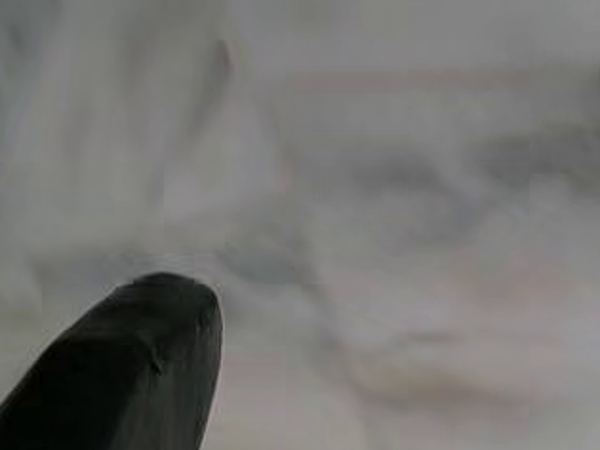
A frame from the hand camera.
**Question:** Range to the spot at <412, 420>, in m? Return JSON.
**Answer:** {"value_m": 0.671}

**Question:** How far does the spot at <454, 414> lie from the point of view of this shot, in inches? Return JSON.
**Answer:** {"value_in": 25.9}

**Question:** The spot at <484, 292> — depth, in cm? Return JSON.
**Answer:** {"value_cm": 62.6}

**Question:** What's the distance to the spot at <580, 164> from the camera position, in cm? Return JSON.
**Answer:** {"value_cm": 58.3}

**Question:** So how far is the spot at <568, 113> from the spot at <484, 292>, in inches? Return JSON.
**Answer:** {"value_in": 6.3}

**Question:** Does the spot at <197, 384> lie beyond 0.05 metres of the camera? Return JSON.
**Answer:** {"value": true}

